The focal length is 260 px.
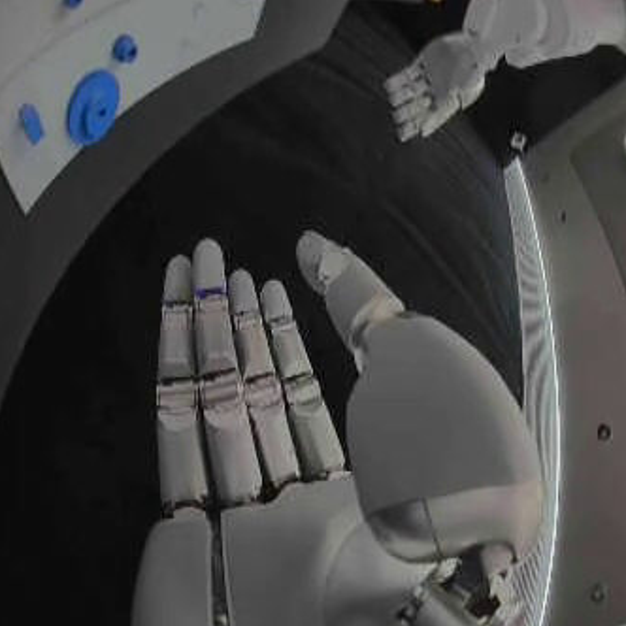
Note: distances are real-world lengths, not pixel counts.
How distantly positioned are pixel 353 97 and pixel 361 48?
0.698m

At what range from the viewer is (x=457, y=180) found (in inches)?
54.71

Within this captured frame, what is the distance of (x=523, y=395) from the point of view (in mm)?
988

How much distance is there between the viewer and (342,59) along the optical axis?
123.5 cm

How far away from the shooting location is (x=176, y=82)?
0.849 feet

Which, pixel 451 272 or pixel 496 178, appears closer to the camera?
pixel 451 272

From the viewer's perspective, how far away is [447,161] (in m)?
1.417

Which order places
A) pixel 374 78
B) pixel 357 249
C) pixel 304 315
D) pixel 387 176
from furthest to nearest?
1. pixel 374 78
2. pixel 387 176
3. pixel 357 249
4. pixel 304 315

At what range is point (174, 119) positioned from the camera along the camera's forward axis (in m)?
0.305

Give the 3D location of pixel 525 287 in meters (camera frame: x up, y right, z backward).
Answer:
(0.162, 1.435, -1.345)

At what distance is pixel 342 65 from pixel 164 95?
137.3 cm

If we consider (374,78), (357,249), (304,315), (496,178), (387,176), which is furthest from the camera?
(496,178)

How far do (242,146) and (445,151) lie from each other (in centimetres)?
139.7

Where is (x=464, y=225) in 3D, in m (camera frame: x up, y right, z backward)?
(0.413, 0.845, -1.243)

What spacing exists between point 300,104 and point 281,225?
534 millimetres

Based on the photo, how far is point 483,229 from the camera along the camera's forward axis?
136.8 cm

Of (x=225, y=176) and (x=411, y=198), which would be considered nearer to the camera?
(x=225, y=176)

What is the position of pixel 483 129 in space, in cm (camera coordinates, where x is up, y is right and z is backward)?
(169.7, 183.4, -215.5)

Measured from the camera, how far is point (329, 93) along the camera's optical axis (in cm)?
105.0

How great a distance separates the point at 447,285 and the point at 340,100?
2.830ft

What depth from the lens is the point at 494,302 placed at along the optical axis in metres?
1.162

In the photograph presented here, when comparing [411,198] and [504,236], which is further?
[504,236]

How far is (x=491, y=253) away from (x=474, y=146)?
3.812ft
